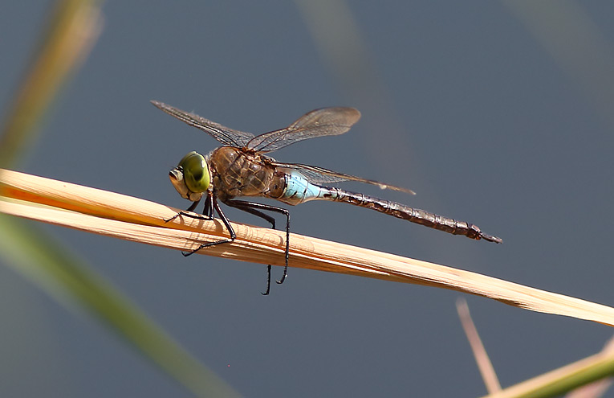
camera-to-dragonfly distance: 17.5cm
